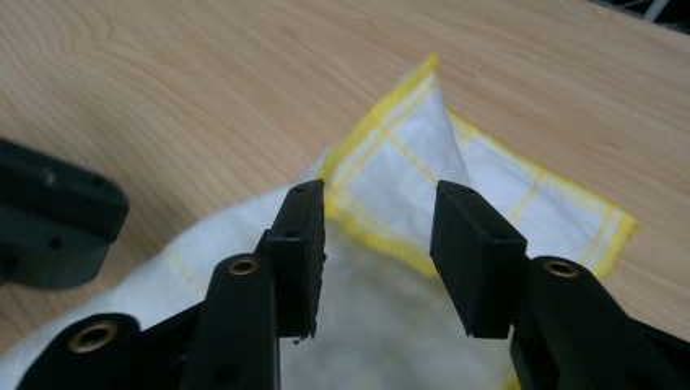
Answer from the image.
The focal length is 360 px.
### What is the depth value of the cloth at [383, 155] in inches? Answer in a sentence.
It's roughly 6.2 in from the lens.

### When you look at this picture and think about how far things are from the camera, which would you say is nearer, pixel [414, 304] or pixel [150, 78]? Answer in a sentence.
The closer one is pixel [414, 304].

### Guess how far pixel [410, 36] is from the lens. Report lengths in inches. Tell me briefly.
Approximately 11.0 in.

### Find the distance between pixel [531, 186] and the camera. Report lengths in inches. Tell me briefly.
Estimated at 7.2 in.

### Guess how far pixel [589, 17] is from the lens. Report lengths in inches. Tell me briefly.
Close to 12.3 in.

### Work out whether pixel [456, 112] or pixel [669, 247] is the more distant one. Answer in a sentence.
It would be pixel [456, 112].

